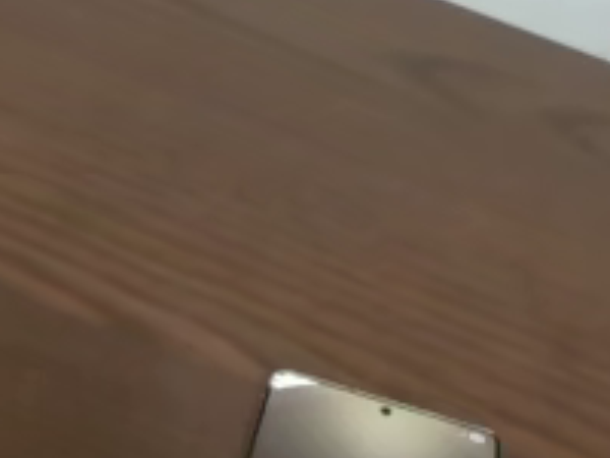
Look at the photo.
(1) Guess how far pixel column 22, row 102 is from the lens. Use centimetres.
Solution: 40.4
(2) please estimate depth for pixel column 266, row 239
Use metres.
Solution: 0.379
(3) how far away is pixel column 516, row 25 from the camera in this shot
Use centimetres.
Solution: 59.7
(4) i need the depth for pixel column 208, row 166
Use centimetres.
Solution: 40.5
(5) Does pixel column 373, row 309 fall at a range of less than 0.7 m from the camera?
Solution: Yes
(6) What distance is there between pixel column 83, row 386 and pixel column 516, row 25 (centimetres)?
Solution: 39.0
